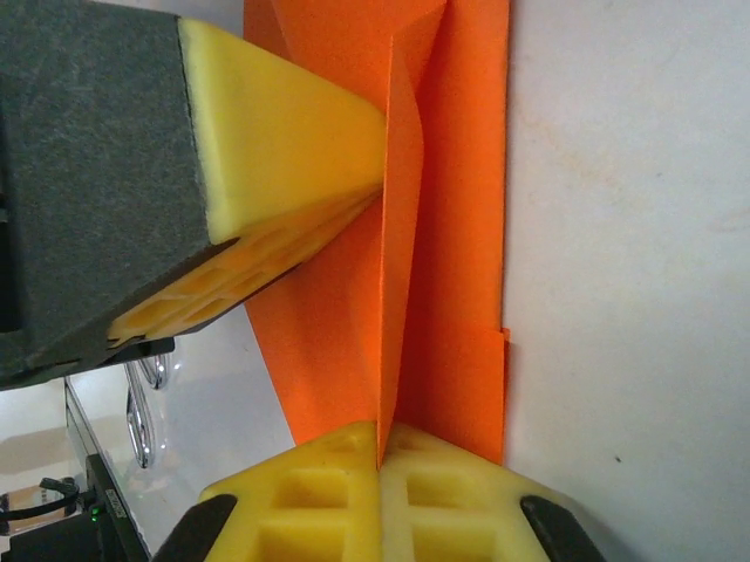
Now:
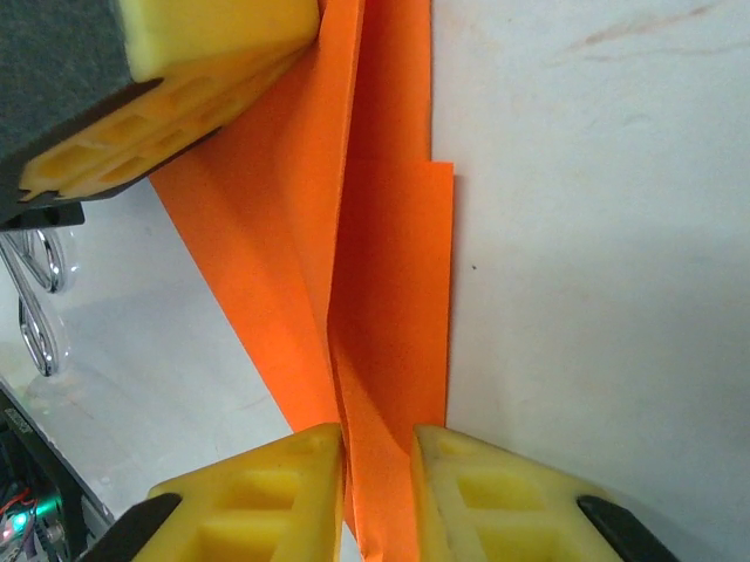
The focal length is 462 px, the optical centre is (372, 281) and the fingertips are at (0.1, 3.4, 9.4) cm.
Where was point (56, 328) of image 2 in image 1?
[156, 422]
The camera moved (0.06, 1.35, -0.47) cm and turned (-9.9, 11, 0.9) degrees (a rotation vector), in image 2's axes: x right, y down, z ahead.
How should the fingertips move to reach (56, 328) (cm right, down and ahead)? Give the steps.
Match in image 1: (156, 422)
Lens distortion: small
With the camera's turn undone = (156, 422) rotated by (9.9, -11, -0.9) degrees = (49, 354)
Parallax in y = 354 - 328 = 26 px
Pixels from centre = 354 - 281 = 73 px
Depth = (focal length * move down - pixels from centre * move ahead) / parallax = (462 * 1.35 - 73 * (-0.47)) / 26 = (623.7 - (-34.31)) / 26 = 658.01 / 26 = 25.3 cm
Right of the camera ~ -17.5 cm
Down from the camera ~ 2.6 cm
Offset = (right, down, depth) - fingertips = (-17.5, 2.6, 25.3) - (0.1, 3.4, 9.4) = (-17.6, -0.8, 15.9) cm
If I closed now, would that point be between the fingertips? no
